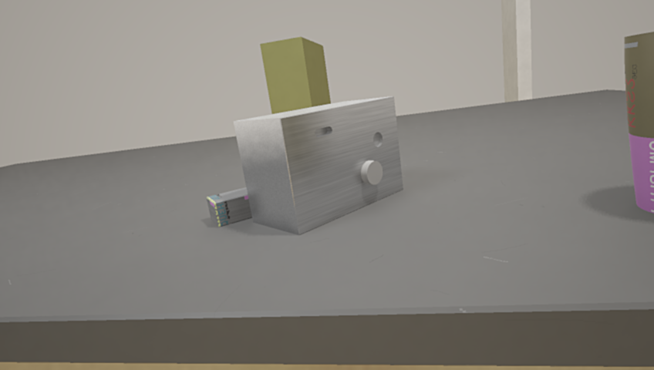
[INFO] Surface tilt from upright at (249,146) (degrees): 0 deg
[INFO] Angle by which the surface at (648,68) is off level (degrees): 87 deg
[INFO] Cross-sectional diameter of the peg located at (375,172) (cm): 2.0 centimetres
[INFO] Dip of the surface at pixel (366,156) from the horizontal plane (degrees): 90 deg
